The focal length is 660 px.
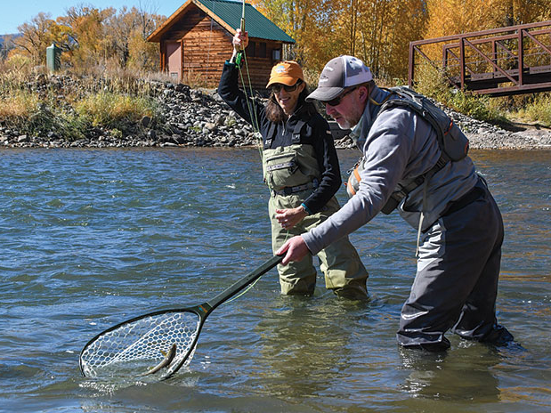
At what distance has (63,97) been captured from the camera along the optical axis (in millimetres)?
26327

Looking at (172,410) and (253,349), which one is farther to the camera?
(253,349)

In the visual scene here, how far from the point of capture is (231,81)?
596cm

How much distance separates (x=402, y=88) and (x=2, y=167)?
1463cm

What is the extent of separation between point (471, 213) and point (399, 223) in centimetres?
682

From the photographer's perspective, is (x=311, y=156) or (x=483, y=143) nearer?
(x=311, y=156)

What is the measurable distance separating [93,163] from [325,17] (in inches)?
1222

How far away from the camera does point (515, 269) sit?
24.0 ft

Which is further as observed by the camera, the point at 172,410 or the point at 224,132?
the point at 224,132

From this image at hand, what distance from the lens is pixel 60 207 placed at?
37.4 ft

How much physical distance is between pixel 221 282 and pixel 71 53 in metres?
52.8

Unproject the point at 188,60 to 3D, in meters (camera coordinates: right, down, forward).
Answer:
(-4.95, -8.26, 37.39)

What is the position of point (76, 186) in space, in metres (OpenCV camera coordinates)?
(-4.25, -0.43, 13.98)

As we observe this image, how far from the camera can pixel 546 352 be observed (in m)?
4.66

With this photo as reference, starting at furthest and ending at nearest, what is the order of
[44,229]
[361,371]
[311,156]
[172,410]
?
[44,229] → [311,156] → [361,371] → [172,410]

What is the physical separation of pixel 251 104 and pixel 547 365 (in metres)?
3.08

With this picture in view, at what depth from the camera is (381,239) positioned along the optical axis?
30.3 feet

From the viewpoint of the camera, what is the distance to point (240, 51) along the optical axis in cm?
623

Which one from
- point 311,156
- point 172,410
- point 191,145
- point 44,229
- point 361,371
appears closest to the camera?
point 172,410

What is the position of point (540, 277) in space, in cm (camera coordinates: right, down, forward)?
(276, 74, 694)

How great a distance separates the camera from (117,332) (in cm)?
452

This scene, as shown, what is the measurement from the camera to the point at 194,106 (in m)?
29.3

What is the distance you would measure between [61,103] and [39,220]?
16.5 meters
